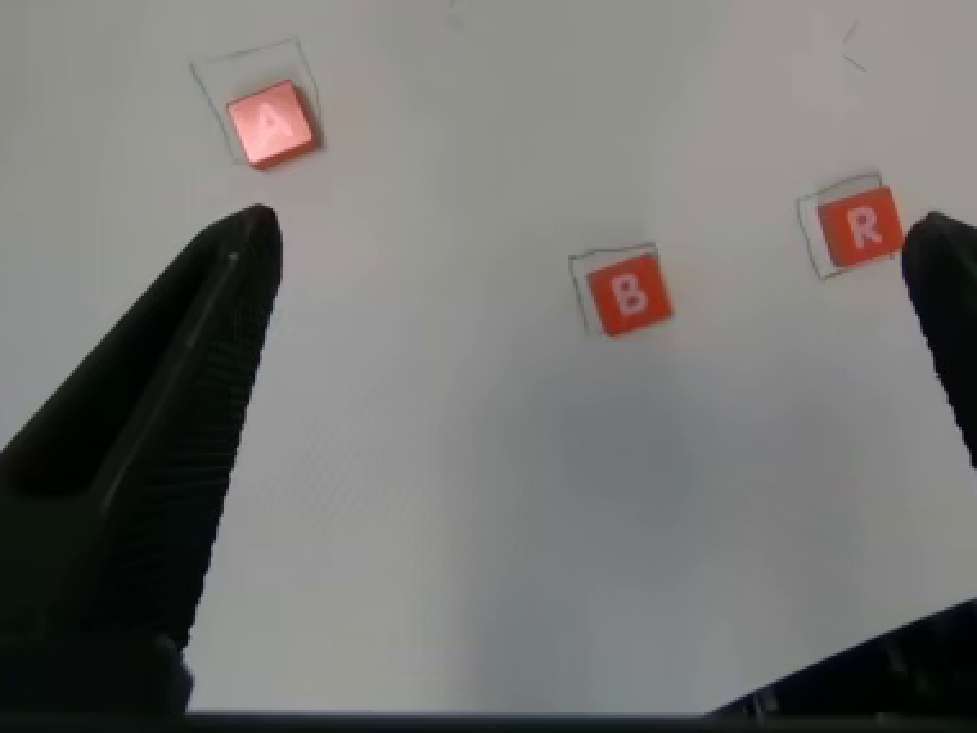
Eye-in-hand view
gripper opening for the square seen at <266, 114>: 3.1 centimetres
